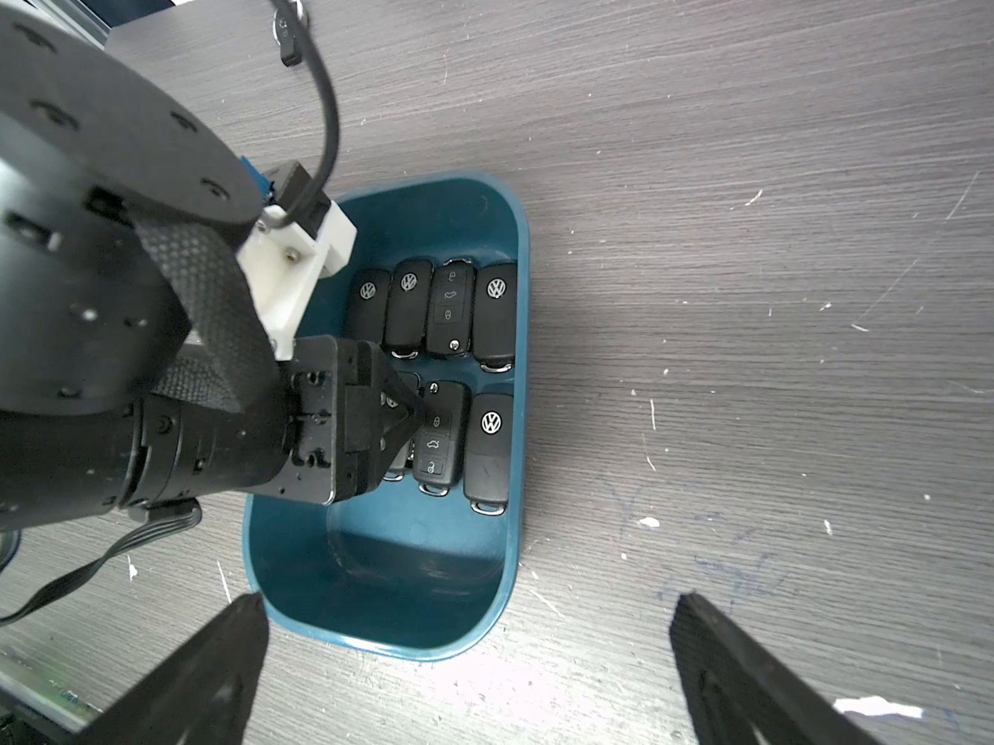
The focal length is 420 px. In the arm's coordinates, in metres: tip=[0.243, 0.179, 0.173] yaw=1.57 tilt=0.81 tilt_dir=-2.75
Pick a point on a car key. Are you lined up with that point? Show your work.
Car key: at (489, 430)
Going straight down, the gripper lands at: (591, 544)
Error right in the picture ~ -0.053 m
Error up in the picture ~ 0.061 m
Picture right, in the arm's axes = (cos(yaw), sin(yaw)) = (cos(1.57), sin(1.57)) = (0.001, 1.000)
Picture up, in the arm's axes = (-sin(yaw), cos(yaw)) = (-1.000, 0.001)
Move = error right * picture right + error up * picture up = -0.053 * (0.001, 1.000) + 0.061 * (-1.000, 0.001) = (-0.061, -0.053) m
Target = tip + move = (0.243, 0.179) + (-0.061, -0.053) = (0.182, 0.126) m
Distance to move = sqrt((-0.061)**2 + (-0.053)**2) = 0.081 m
Lined up (within 0.02 m)? 0.081 >= 0.02, so no
